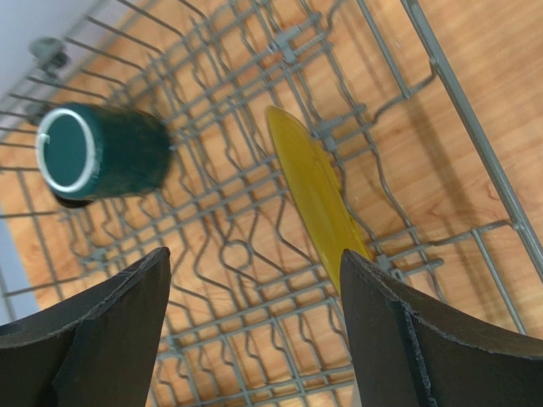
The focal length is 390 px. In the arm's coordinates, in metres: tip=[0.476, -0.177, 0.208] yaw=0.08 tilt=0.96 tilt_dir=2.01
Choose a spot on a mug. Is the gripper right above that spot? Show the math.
Mug: at (106, 153)
Spot straight below the gripper: (358, 234)
Gap right in the image ≈ -0.185 m
Gap up in the image ≈ 0.064 m
Image right, in the arm's axes = (cos(yaw), sin(yaw)) = (cos(0.08), sin(0.08)) = (0.997, 0.080)
Image up, in the arm's axes = (-sin(yaw), cos(yaw)) = (-0.080, 0.997)
Move = gap right × image right + gap up × image up = -0.185 × (0.997, 0.080) + 0.064 × (-0.080, 0.997) = (-0.190, 0.049) m
Target = tip + move = (0.476, -0.177) + (-0.190, 0.049) = (0.286, -0.128) m
Distance to move = √((-0.190)² + 0.049²) = 0.196 m
Lined up (within 0.02 m)? 0.196 ≥ 0.02, so no
